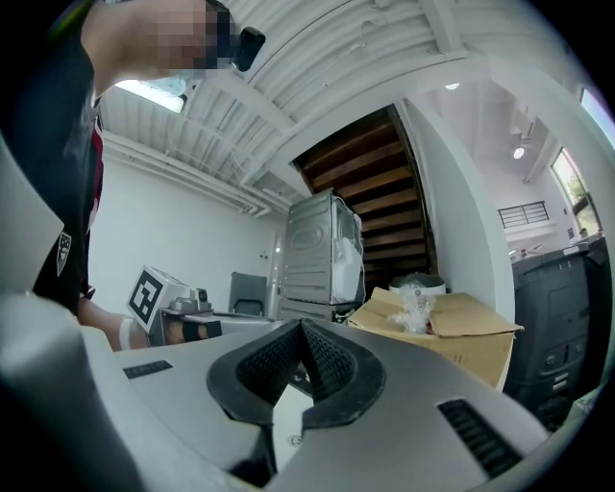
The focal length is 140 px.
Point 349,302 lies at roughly 0.94 m from the camera.
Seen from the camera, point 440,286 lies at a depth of 0.85 m.
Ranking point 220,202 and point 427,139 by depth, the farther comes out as point 220,202.
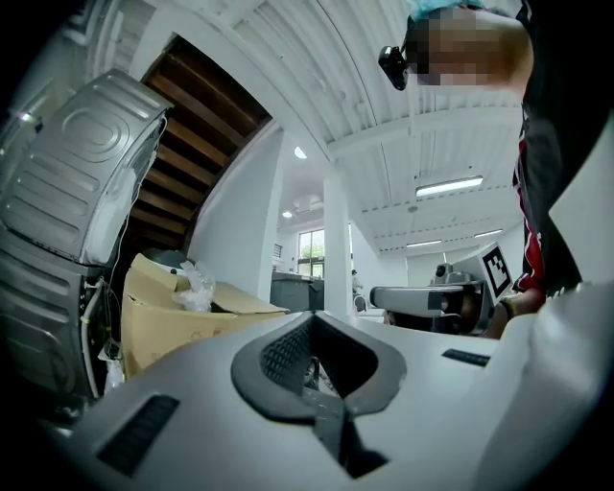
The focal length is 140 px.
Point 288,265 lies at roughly 4.36 m from the camera.
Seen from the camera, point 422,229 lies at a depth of 3.72 m.
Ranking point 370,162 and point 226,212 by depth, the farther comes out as point 370,162.
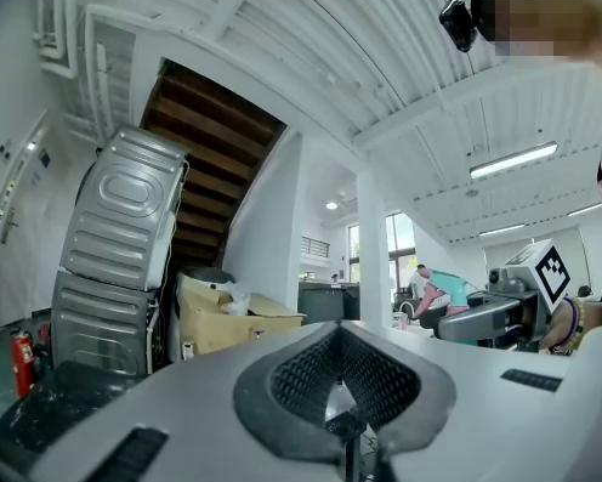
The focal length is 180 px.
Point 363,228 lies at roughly 1.84 m from the camera.
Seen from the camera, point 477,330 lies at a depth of 0.11 m.
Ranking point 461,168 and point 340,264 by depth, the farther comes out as point 340,264.
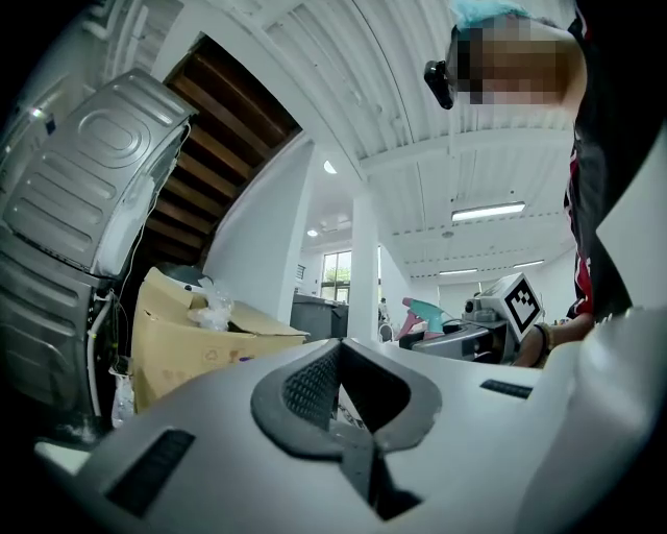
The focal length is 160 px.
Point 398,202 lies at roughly 2.27 m from the camera.
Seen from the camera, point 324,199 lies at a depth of 2.90 m.
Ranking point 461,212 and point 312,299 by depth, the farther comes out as point 461,212.
